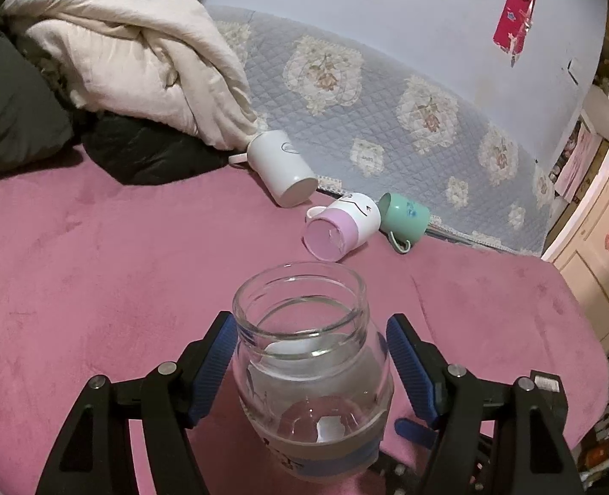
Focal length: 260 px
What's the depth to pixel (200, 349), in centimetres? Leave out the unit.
9

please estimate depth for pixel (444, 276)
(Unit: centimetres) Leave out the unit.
45

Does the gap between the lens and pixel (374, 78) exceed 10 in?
Yes

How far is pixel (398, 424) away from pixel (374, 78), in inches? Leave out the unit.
27

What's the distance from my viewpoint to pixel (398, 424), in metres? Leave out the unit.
0.19

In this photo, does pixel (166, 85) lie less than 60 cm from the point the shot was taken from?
Yes

